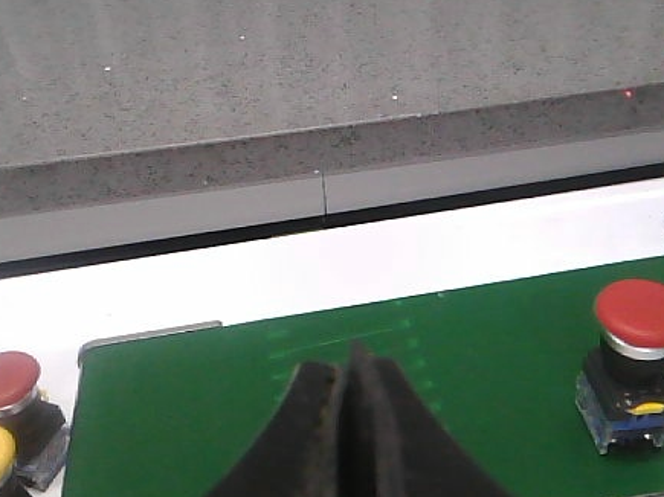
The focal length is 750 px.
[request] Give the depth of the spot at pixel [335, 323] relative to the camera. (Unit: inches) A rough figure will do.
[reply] 17 inches
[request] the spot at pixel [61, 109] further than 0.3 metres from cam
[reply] Yes
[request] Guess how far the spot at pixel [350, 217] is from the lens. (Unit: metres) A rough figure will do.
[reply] 0.61 metres
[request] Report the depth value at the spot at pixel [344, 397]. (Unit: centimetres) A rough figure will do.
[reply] 12 centimetres
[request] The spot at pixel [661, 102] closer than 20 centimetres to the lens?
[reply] No
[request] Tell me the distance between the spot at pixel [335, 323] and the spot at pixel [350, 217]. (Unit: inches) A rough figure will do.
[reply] 8 inches
